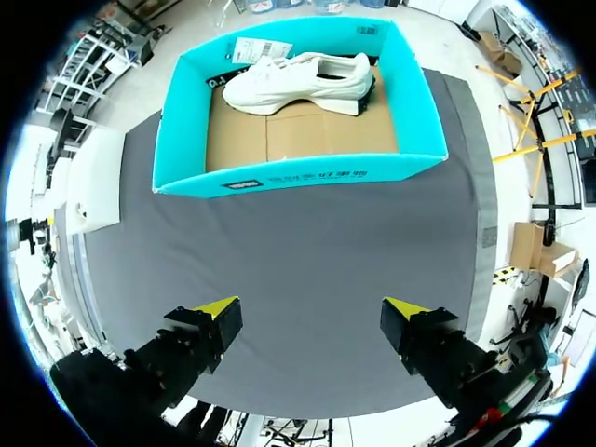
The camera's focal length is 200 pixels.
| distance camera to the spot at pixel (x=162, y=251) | 39 cm. |
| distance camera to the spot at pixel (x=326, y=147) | 34 cm. |
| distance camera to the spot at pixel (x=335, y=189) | 35 cm. |
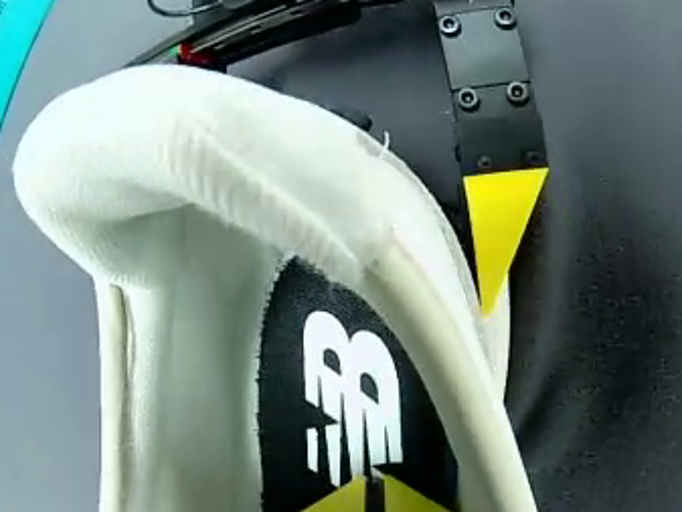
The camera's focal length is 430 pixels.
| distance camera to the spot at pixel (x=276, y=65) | 18 cm. |
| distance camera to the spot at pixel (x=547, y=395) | 12 cm. |
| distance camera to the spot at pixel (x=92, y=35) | 26 cm. |
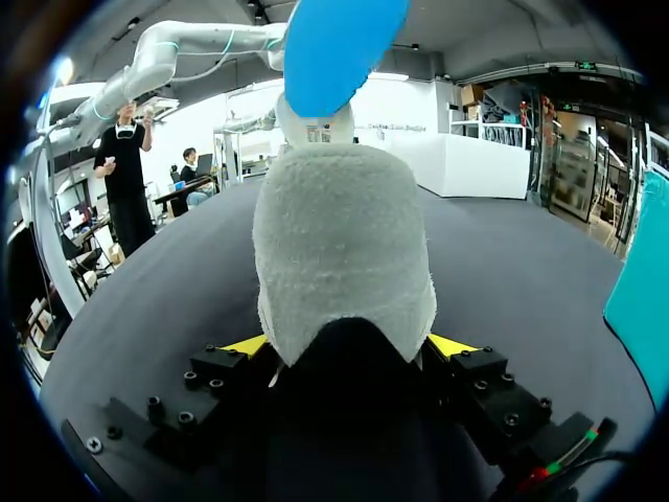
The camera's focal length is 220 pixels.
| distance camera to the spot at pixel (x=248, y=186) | 74 cm. |
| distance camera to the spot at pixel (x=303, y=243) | 6 cm. |
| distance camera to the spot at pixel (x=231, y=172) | 184 cm. |
